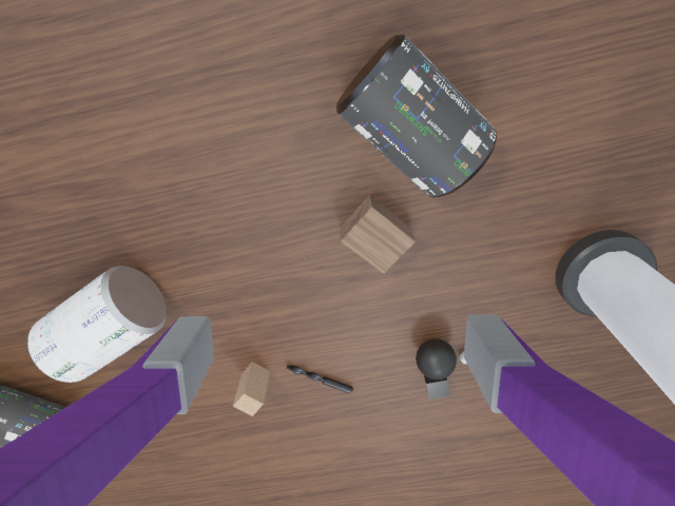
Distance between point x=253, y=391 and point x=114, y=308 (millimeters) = 166 mm
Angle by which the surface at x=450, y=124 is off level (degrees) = 25 degrees
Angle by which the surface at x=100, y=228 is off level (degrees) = 0 degrees
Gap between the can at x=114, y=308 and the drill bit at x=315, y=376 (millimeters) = 142 mm
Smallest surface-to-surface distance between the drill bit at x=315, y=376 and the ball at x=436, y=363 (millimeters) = 84 mm
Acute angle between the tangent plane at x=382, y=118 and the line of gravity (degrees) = 67 degrees
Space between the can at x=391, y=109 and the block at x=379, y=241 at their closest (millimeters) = 39 mm
